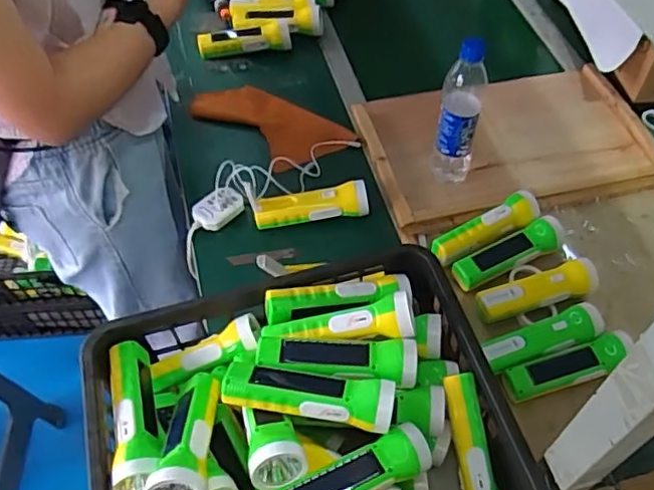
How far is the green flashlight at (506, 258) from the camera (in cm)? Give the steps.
Endpoints: (457, 283), (561, 227)
Actual size ≈ 16.9 cm
Apparent size = √((561 - 457)² + (283 - 227)²) = 118 px
Focal length ≈ 600 px
Depth = focal length · actual size / apparent size = 600 · 16.9 / 118 = 85.9 cm
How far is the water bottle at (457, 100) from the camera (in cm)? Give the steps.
Endpoints: (474, 36), (445, 180)
Actual size ≈ 21.6 cm
Apparent size = √((474 - 445)² + (180 - 36)²) = 147 px
Depth = focal length · actual size / apparent size = 600 · 21.6 / 147 = 88.2 cm
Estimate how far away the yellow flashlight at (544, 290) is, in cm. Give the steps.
Endpoints: (476, 306), (597, 272)
Actual size ≈ 17.0 cm
Apparent size = √((597 - 476)² + (306 - 272)²) = 126 px
Depth = focal length · actual size / apparent size = 600 · 17.0 / 126 = 81.0 cm
